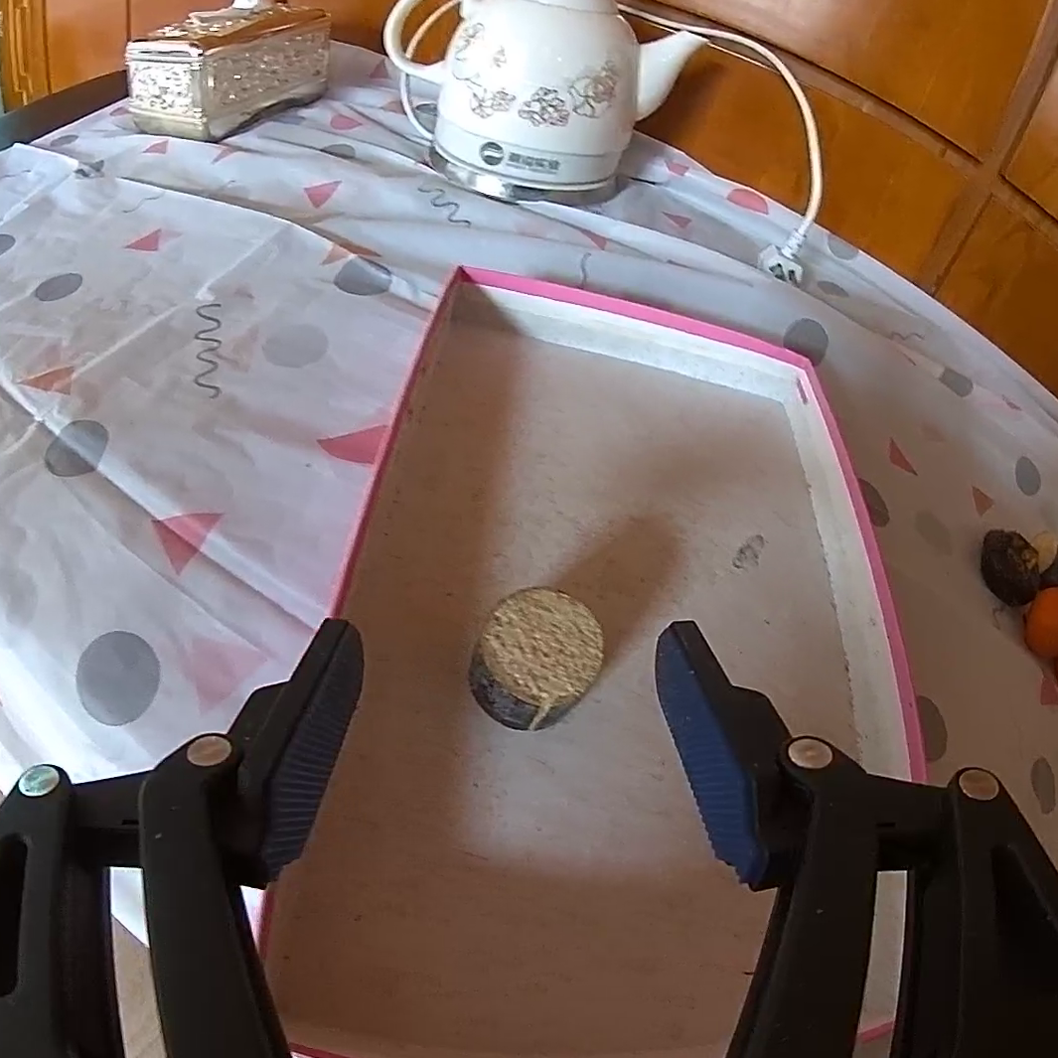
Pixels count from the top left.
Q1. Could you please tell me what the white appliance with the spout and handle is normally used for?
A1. It is normally used for boiling water.

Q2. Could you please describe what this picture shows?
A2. A gripper with dark blue pads is held over a shallow pink-edged tray containing a small cylindrical object, on a table with a patterned cloth, with a floral white kettle and a shiny decorative box behind it.

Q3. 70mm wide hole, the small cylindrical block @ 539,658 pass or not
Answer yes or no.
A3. yes

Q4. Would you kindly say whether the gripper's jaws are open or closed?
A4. They are open.

